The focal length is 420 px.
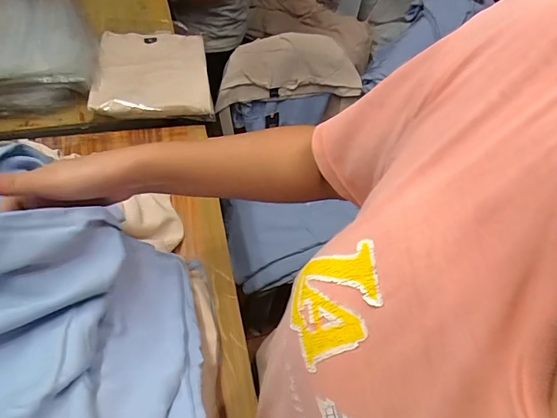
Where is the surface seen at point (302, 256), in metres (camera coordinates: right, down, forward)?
(0.063, 0.127, 1.127)

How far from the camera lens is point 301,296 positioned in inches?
10.21

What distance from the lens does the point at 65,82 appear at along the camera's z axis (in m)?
0.690

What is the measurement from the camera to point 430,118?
0.241 m

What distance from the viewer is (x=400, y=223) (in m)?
0.223

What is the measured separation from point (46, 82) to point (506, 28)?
2.264ft

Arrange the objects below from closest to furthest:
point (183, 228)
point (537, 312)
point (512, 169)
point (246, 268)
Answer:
point (537, 312) → point (512, 169) → point (183, 228) → point (246, 268)

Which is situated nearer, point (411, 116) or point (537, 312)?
point (537, 312)

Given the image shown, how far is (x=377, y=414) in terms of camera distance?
202 millimetres

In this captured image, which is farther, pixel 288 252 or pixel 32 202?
pixel 288 252

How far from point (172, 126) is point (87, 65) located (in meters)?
0.181

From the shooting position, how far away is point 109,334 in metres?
0.374

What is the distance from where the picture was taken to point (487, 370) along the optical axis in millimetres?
169

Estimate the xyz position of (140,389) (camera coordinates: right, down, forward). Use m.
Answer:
(-0.114, 0.149, 0.348)

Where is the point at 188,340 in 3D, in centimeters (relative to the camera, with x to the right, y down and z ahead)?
(-9.0, 13.0, 41.9)

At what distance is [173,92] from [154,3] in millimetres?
377

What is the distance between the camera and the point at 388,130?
0.305m

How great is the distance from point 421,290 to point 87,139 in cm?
66.0

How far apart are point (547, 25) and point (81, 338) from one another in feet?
1.181

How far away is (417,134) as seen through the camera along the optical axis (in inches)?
9.77

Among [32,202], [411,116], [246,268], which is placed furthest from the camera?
[246,268]

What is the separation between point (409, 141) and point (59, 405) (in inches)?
11.53

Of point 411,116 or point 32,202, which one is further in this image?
point 32,202
